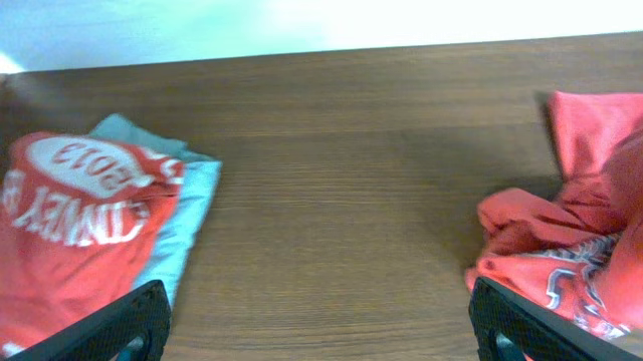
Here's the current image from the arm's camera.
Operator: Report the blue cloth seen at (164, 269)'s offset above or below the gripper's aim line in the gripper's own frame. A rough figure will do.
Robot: down: 17 cm
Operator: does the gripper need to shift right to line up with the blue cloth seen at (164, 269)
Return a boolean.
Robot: false
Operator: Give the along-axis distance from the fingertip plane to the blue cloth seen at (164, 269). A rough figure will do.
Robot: around 21 cm
